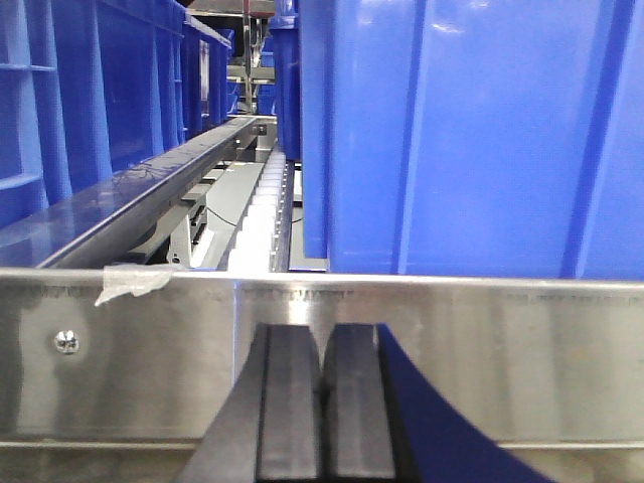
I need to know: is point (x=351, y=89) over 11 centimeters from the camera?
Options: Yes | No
Yes
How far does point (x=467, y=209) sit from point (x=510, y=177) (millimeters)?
22 millimeters
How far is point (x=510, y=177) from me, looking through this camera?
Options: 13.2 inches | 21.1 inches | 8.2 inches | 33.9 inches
8.2 inches
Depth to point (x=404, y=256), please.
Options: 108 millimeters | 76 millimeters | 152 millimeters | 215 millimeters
215 millimeters
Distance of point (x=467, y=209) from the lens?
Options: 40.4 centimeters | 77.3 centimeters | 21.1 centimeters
21.1 centimeters
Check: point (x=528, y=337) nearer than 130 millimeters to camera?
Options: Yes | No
No
